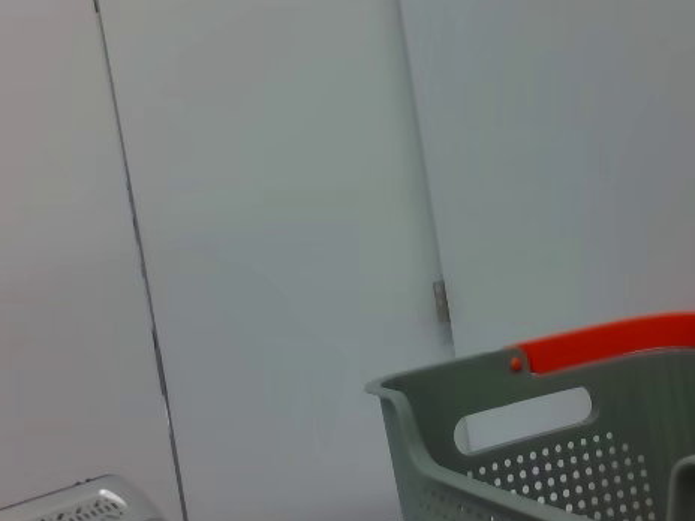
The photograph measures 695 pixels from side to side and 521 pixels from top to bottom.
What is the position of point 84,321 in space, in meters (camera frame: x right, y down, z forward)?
(-0.252, 0.058, 0.881)

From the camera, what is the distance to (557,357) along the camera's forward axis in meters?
0.629

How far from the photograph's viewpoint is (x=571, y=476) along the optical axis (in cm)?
62.1

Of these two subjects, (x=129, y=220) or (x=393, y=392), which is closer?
(x=393, y=392)

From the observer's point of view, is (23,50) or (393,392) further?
(23,50)

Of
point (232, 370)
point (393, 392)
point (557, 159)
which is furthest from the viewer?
point (232, 370)

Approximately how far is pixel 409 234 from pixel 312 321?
0.456 feet

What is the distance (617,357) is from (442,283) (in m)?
0.331

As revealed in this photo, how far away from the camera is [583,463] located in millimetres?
625

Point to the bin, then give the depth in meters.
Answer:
(629, 491), 0.632 meters

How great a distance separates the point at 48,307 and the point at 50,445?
130mm

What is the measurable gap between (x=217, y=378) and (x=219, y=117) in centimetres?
26.2

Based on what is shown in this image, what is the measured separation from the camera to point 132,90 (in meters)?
0.898

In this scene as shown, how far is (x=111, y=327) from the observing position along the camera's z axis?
88.7 centimetres

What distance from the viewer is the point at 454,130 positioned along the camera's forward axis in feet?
2.941

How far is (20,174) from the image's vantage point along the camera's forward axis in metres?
0.870

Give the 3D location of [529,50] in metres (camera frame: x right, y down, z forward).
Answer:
(0.158, -0.182, 0.783)

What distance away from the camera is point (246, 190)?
3.028 ft
